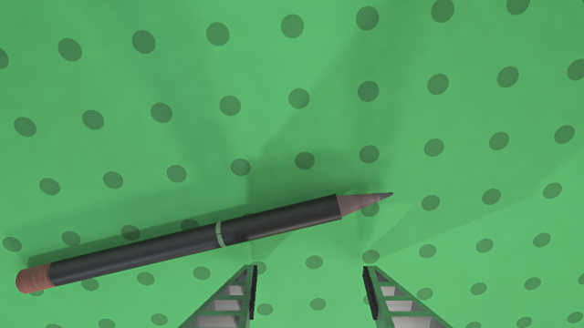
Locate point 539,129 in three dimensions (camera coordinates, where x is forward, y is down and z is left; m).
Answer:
(0.134, -0.011, -0.082)

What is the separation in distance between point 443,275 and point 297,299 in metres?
0.059

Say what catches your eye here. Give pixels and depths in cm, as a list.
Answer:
- pen (193, 240): 13.9 cm

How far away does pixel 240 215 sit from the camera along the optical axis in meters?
0.145

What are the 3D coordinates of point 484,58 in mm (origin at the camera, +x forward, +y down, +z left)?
(123, -32, -58)

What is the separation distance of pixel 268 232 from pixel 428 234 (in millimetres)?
60

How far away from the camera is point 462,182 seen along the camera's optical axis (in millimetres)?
142

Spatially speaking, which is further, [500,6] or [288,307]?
[288,307]

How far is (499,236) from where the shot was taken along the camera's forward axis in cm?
15.3

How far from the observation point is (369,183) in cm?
14.1

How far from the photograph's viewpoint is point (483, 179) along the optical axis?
0.466 feet

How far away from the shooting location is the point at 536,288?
6.51 inches

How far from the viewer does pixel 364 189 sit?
14.2 cm

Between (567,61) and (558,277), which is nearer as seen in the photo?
(567,61)

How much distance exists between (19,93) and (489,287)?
7.16 inches

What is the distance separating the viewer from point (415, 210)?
14.7 centimetres

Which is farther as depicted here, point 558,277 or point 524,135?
point 558,277
